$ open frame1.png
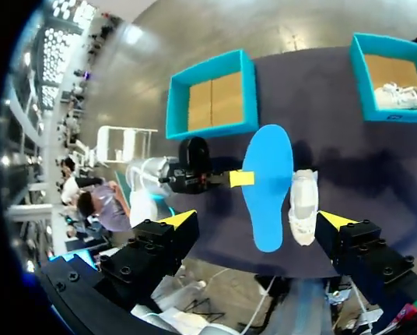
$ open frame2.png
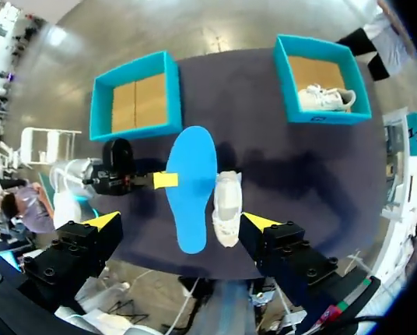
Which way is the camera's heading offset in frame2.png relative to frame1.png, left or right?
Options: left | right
right
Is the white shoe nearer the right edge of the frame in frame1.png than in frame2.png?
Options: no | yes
yes
